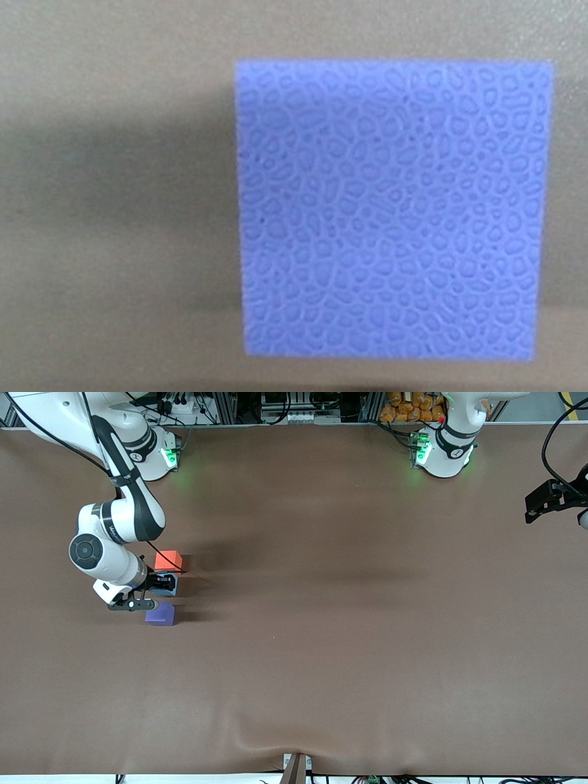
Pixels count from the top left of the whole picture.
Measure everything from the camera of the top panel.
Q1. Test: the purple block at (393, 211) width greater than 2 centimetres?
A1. yes

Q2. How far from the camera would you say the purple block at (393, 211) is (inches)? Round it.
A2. 5 inches

